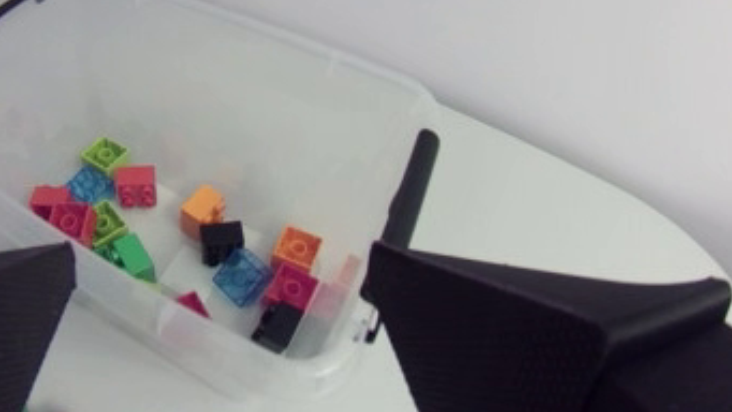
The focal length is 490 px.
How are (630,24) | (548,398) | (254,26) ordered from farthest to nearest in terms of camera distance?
(630,24) → (254,26) → (548,398)

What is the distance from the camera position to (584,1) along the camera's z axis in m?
0.440

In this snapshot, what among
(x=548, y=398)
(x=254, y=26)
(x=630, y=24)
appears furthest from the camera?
(x=630, y=24)

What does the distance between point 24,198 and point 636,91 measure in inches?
24.39

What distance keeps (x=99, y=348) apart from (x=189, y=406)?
3.08 inches

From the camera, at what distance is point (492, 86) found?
548mm

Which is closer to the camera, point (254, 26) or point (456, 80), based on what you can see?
point (254, 26)

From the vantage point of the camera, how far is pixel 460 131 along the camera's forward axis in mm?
546

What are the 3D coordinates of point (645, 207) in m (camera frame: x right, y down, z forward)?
(0.370, 0.017, 0.565)

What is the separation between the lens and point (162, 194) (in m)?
0.394

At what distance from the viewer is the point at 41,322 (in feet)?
0.250

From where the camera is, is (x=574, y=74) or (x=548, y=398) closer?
(x=548, y=398)

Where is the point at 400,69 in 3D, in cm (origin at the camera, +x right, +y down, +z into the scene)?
(4.4, -15.8, 56.5)

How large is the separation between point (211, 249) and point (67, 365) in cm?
13.9

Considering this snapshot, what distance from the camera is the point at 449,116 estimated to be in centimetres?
55.7

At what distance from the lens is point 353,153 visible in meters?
0.319

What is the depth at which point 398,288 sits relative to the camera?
9.7cm

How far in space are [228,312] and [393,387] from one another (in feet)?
0.454

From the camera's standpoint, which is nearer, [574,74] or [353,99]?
[353,99]

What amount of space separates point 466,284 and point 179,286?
1.046 feet

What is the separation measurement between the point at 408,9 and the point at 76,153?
373 millimetres

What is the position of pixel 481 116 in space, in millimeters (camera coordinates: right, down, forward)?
(145, -103, 582)

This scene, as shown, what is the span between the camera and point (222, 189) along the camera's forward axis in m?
0.380
